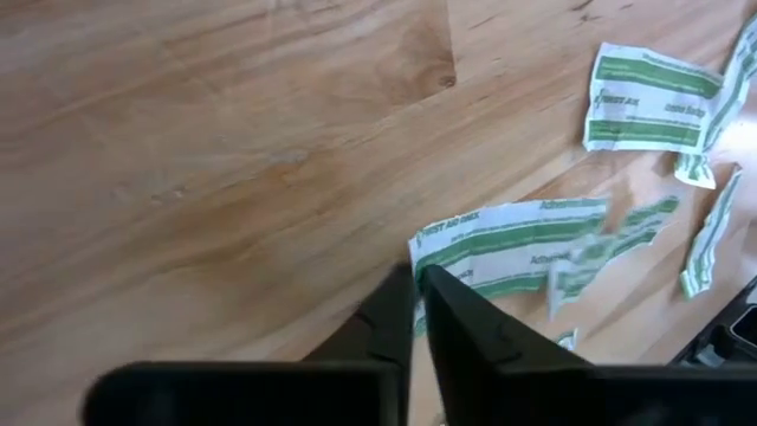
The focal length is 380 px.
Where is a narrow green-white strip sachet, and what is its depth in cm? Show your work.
Position in the image: (653, 92)
Endpoints: (646, 149), (660, 54)
Size in the image = √((660 - 646)² + (149 - 54)²) = 96 px
Actual size ≈ 3.4 cm
Distance from the camera = focal length · actual size / size in the image = 380 · 3.4 / 96 = 13.5 cm
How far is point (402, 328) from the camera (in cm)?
6.6
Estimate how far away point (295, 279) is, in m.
0.084
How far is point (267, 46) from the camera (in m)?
0.063
